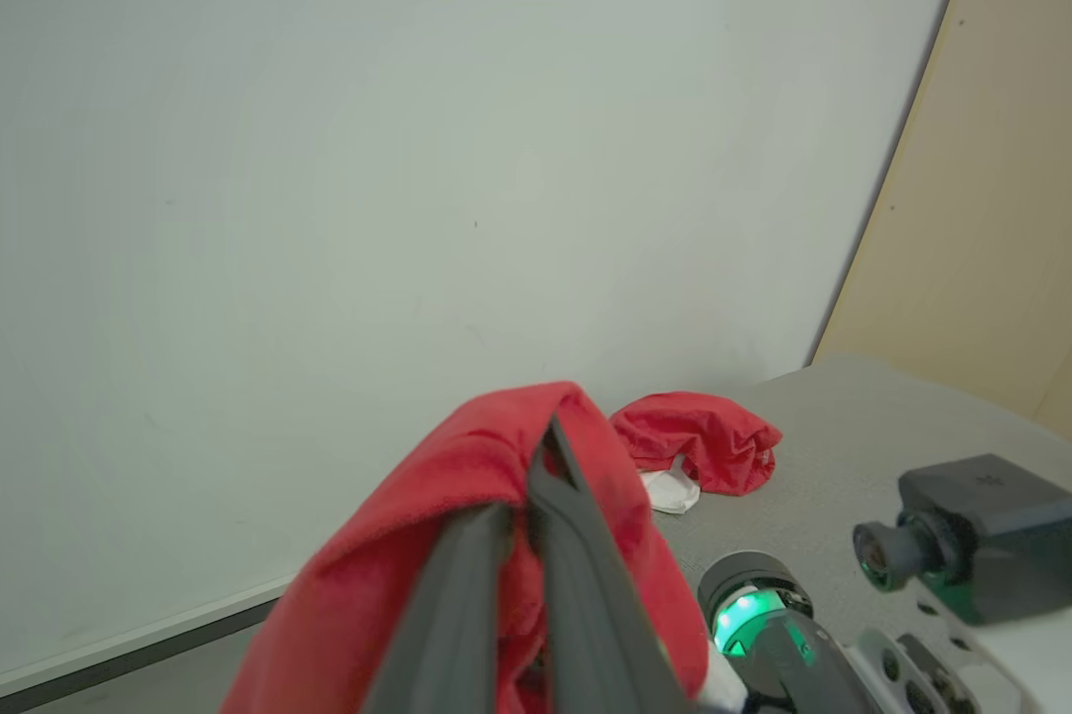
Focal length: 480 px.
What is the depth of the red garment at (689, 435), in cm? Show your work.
Real size ≈ 20.4 cm
Opposite edges: (618, 411), (774, 465)
Size in the image = √((774 − 618)² + (465 − 411)²) = 165 px
Distance from the camera = focal length × real size ÷ size in the image = 480 × 20.4 ÷ 165 = 59.3 cm
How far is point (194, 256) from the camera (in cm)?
49.6
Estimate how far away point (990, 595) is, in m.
0.12
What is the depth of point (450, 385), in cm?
76.9
